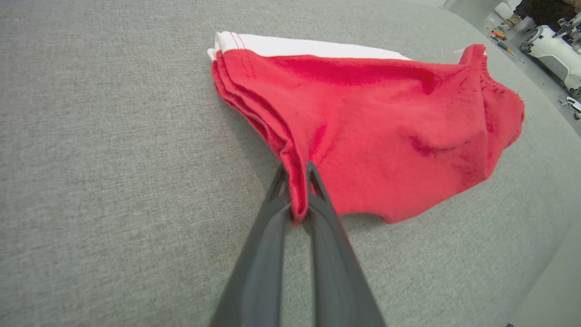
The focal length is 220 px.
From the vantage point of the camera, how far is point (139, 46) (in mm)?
165

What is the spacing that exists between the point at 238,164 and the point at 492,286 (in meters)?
0.228

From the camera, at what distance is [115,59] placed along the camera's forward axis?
15.4cm

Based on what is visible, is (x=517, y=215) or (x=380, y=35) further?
(x=380, y=35)

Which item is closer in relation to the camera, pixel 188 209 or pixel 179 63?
pixel 188 209

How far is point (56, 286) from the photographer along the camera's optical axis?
9.2 cm

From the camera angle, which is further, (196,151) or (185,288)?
(196,151)

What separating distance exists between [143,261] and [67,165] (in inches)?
2.62

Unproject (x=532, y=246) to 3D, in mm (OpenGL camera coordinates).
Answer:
(248, -92, -212)

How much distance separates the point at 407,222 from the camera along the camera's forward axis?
164mm

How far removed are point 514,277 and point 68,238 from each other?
32.8cm

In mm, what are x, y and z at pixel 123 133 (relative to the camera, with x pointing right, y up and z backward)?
(-99, 14, -130)

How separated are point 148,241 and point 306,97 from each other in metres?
0.131

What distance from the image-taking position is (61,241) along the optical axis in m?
0.099

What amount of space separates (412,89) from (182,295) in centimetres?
21.9

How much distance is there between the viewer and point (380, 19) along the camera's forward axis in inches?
13.00

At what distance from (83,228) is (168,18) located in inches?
7.05

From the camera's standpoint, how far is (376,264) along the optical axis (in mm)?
144

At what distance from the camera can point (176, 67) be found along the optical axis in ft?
0.541

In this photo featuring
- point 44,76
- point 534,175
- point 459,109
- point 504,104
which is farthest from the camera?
point 534,175

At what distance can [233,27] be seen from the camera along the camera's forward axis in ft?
0.690

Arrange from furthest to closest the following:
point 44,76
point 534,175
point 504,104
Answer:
1. point 534,175
2. point 504,104
3. point 44,76

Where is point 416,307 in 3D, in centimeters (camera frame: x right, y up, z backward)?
(8.4, -10.0, -14.3)
